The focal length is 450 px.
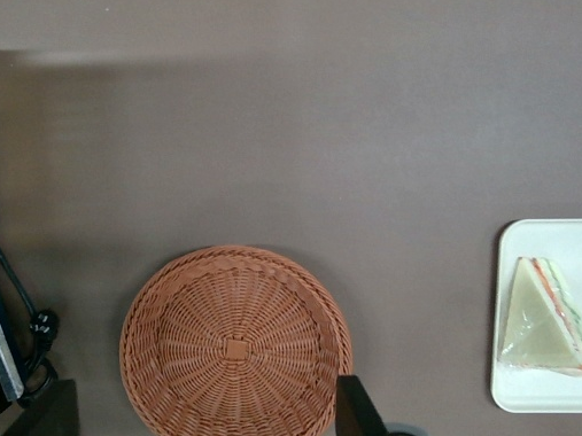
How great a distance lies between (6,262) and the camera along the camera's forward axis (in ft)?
1.902

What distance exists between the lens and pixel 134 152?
575 millimetres

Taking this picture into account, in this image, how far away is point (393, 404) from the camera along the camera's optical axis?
617mm

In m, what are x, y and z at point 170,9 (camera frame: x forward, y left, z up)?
(0.560, 0.152, 0.263)

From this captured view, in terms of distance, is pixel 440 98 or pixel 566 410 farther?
pixel 566 410

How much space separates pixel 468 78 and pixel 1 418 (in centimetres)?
78.4

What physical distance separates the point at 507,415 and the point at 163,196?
1.837 feet

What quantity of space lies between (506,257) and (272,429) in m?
0.385

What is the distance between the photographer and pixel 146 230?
585 millimetres

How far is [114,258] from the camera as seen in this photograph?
588 mm

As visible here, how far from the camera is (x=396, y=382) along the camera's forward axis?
61.4 centimetres

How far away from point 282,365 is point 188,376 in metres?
0.129

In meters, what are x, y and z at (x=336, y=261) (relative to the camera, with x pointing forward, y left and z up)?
(0.595, -0.060, -0.057)

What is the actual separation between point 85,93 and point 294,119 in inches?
10.74

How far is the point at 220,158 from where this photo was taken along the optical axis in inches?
22.76

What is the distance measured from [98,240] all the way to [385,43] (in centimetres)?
45.2

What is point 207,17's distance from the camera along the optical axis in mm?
562

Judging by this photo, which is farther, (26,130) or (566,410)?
(566,410)

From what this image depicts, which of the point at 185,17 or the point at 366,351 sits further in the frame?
the point at 366,351

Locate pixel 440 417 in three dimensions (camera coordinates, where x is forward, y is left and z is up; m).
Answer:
(0.620, -0.207, -0.278)

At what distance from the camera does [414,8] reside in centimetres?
56.7
